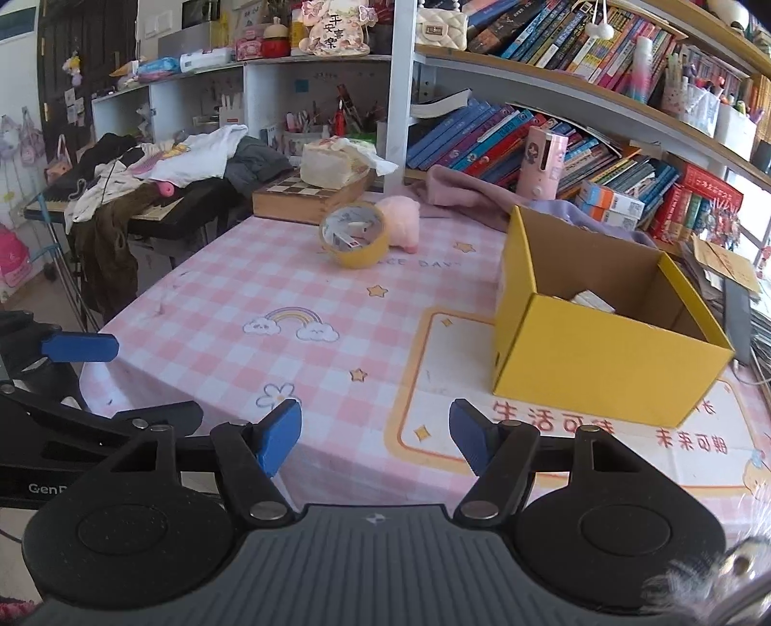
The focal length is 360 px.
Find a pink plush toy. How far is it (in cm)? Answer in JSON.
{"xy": [400, 209], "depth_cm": 48.6}
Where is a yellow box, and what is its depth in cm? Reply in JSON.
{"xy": [641, 364], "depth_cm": 25.0}
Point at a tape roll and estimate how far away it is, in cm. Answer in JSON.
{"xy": [352, 233], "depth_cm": 49.5}
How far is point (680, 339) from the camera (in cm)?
22.3
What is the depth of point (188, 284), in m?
0.43
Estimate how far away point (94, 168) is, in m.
0.67
